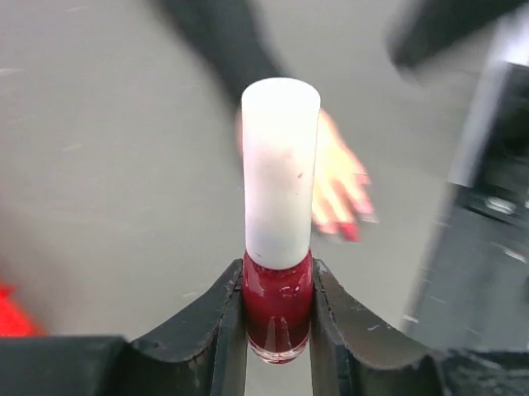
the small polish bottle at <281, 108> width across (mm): 15
